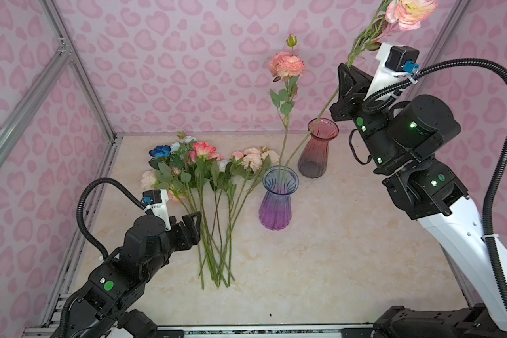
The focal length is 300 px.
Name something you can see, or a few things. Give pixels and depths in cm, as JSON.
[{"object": "blue flower stem", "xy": [158, 150], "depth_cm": 104.5}]
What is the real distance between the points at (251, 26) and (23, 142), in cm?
73.5
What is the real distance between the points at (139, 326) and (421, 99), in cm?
69.8
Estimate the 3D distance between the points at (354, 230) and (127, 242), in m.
0.723
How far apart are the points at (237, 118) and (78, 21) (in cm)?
63.2
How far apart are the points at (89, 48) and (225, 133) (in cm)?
57.5
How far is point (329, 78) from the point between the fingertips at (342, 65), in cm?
3.2
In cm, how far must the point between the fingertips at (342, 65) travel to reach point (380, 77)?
10.8
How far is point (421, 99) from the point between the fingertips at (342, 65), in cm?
18.5
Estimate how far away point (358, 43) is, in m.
0.502
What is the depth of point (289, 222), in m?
0.950
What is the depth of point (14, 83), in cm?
74.9
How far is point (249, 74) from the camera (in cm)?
106.3
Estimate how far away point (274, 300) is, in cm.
82.5
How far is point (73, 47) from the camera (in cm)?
95.6
